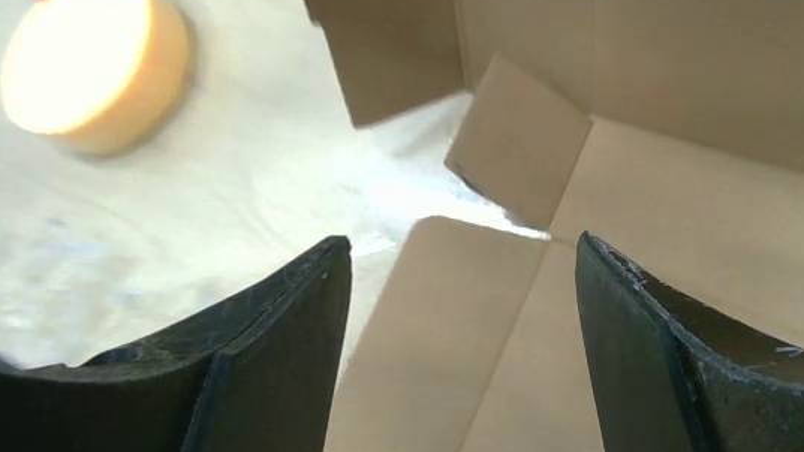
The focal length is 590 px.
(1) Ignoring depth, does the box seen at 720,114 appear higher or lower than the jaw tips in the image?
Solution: Higher.
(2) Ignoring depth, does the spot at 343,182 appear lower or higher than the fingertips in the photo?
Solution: Higher.
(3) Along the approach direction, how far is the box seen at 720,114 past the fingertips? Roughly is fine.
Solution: Approximately 87 mm.
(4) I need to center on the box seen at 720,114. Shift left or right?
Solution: Right.
